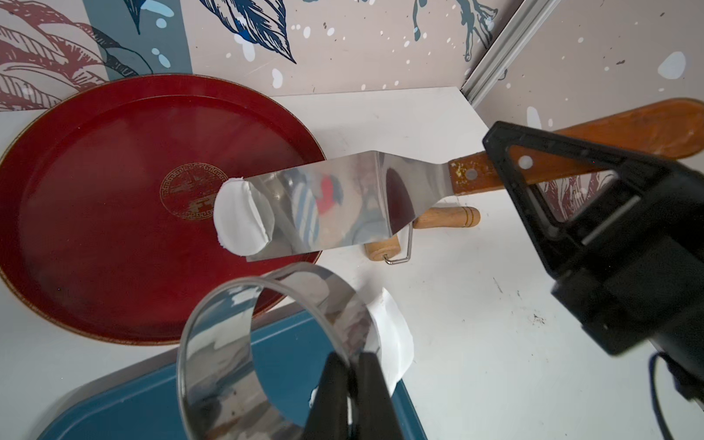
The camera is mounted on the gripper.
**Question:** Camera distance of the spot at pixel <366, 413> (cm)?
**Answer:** ~7.2 cm.

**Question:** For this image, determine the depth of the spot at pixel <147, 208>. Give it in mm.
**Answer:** ~304 mm.

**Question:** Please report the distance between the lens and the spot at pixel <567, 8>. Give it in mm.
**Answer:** ~485 mm.

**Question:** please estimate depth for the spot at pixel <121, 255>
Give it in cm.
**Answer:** ~27.9 cm.

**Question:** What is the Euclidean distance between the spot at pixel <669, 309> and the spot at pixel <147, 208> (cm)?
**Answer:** ~37.8 cm.

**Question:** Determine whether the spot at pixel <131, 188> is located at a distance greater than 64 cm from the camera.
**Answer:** No.

